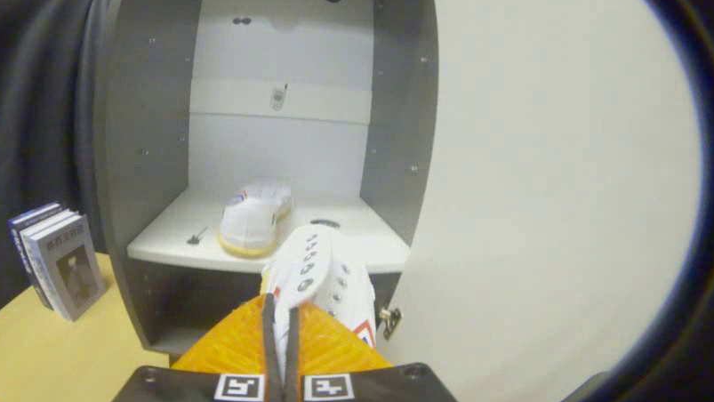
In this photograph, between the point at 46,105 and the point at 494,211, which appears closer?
the point at 494,211

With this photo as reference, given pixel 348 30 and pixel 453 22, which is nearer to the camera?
pixel 453 22

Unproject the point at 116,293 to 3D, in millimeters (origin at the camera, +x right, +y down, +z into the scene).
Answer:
(-535, 271, 476)

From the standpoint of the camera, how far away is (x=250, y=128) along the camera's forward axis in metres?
0.486

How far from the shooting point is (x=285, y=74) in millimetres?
473

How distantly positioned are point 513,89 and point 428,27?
0.187m

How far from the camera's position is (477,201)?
9.78 inches

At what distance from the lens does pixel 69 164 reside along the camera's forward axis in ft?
1.641

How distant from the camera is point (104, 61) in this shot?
160mm

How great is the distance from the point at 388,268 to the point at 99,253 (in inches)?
31.24

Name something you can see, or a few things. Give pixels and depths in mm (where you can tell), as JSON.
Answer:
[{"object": "white shoe", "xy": [321, 280]}, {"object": "white door", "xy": [552, 142]}, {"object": "open cabinet", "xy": [152, 116], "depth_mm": 287}]

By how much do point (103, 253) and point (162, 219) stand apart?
1.873ft

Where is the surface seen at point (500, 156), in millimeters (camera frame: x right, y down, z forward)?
(122, -39, 220)

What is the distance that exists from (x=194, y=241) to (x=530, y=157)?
34.1cm

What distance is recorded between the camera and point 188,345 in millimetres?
319

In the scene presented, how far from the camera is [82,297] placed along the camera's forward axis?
37.2 cm

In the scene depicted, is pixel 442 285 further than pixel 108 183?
Yes

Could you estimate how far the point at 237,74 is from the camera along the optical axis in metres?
0.447
